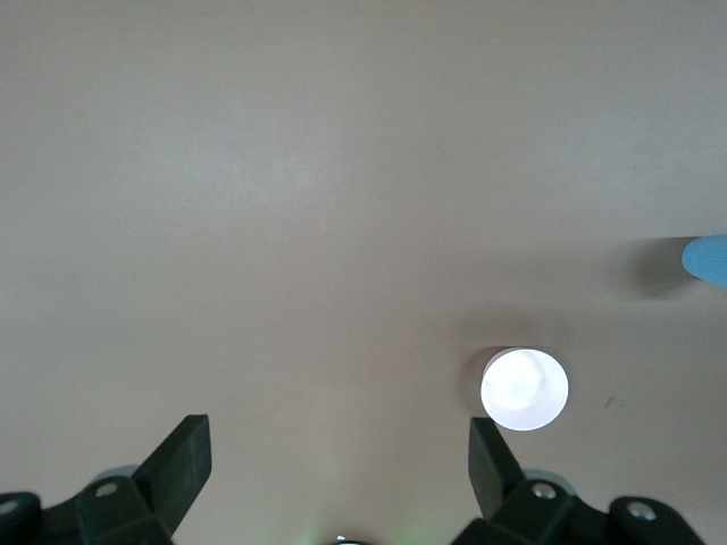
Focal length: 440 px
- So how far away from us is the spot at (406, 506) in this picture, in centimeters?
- Around 68.2 centimeters.
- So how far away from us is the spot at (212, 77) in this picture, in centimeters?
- Around 59.9 centimeters.
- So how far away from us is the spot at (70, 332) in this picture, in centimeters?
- Around 66.7 centimeters.
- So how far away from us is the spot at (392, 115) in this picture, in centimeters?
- Around 59.5 centimeters.
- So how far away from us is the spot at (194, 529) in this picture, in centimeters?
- Around 70.8 centimeters.
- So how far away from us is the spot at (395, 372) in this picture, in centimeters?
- Around 65.1 centimeters.
